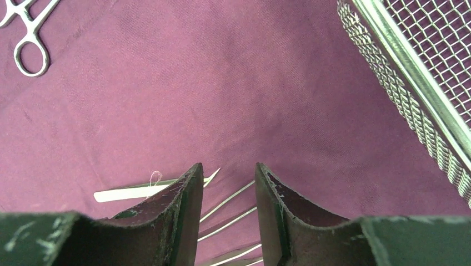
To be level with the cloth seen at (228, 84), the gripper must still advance 4.5 cm.
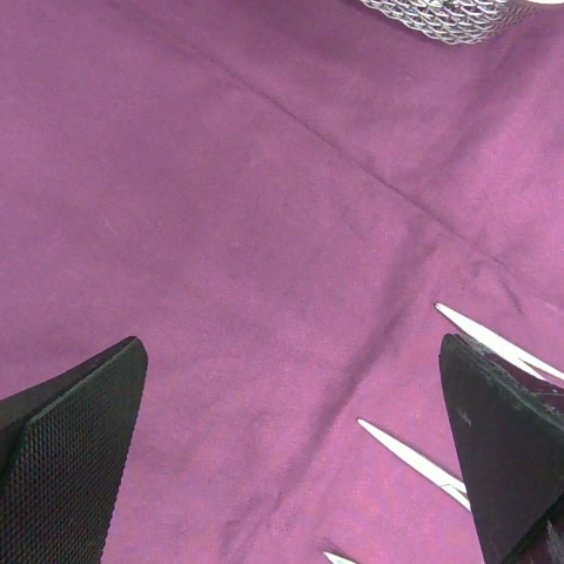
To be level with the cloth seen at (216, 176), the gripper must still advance 10.4 cm.
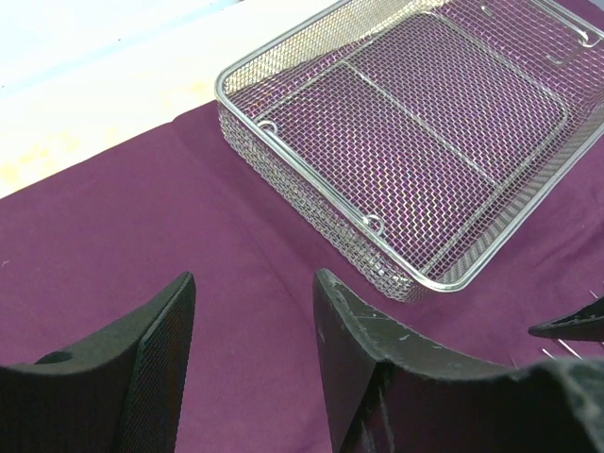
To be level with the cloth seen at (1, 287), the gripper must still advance 8.7 cm.
